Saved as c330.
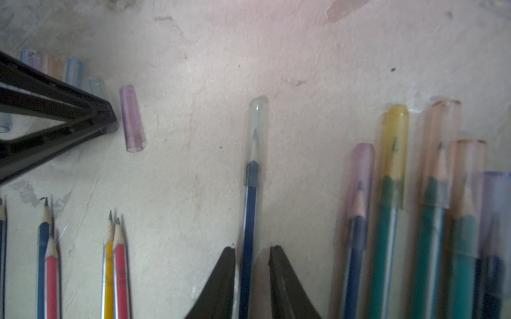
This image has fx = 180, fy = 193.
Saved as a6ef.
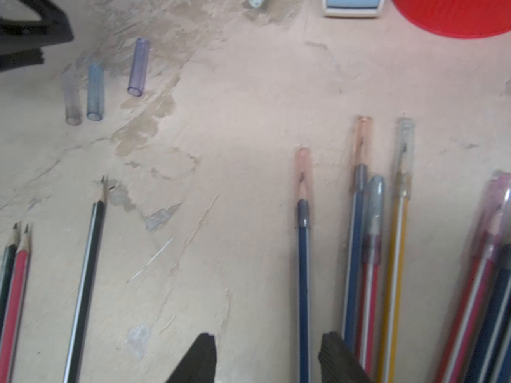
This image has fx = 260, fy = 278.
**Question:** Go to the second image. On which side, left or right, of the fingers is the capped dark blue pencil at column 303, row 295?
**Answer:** The answer is right.

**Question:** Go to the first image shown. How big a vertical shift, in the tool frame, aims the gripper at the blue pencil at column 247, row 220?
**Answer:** Roughly 0.5 inches up.

